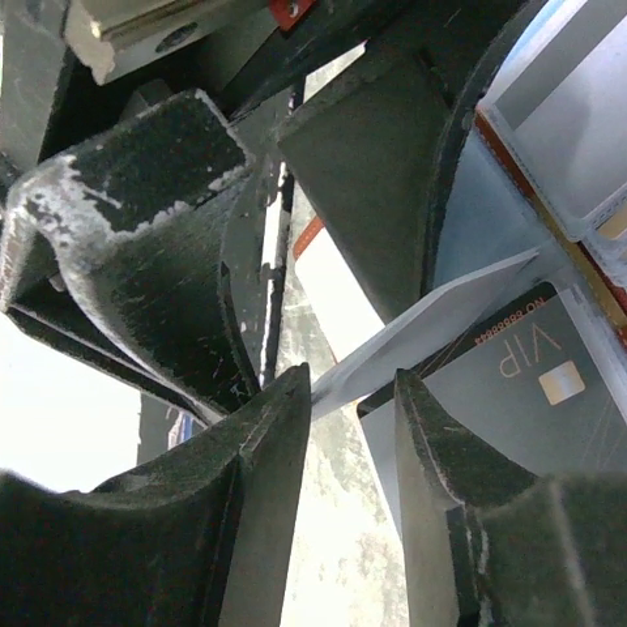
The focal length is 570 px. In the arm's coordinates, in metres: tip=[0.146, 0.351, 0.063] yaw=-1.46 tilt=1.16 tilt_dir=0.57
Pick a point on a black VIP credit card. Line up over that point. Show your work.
Black VIP credit card: at (514, 379)
Spot straight below the gripper: (346, 382)
Error right in the image ~ 0.025 m
Error up in the image ~ 0.000 m
Image right, in the arm's axes = (cos(yaw), sin(yaw)) = (cos(-1.46), sin(-1.46)) = (0.111, -0.994)
Image up, in the arm's axes = (-sin(yaw), cos(yaw)) = (0.994, 0.111)
Move = error right * image right + error up * image up = 0.025 * (0.111, -0.994) + 0.000 * (0.994, 0.111) = (0.003, -0.025) m
Target = tip + move = (0.146, 0.351) + (0.003, -0.025) = (0.149, 0.326) m
Length of the move = sqrt(0.003**2 + (-0.025)**2) = 0.025 m
Already lined up (within 0.02 m)? 0.025 >= 0.02, so no
